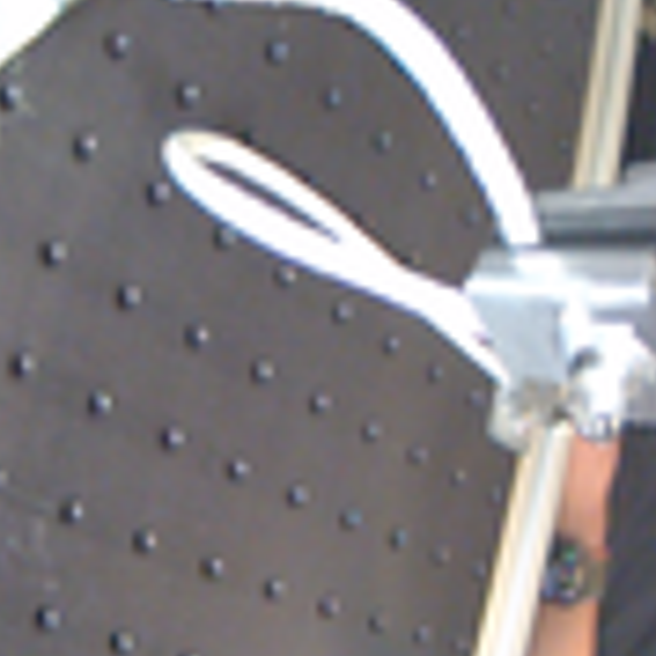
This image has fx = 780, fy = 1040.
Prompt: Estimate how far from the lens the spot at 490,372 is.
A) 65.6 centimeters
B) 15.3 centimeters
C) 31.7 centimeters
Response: C

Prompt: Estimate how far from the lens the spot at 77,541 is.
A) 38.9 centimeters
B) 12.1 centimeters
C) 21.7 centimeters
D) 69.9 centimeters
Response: C

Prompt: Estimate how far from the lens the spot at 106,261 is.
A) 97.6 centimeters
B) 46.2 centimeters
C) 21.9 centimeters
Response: C

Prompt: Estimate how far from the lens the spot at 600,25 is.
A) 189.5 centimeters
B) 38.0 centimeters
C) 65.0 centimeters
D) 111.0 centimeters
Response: B

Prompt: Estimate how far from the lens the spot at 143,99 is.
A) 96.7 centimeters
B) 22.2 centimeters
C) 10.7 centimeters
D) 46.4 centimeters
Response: B

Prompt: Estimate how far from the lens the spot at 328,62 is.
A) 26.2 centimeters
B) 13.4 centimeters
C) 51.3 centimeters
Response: A

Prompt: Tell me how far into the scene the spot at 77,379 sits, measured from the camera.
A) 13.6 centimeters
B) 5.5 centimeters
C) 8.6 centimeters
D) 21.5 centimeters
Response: D

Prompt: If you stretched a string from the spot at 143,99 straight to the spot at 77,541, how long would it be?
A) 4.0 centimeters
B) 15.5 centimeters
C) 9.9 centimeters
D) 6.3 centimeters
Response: C

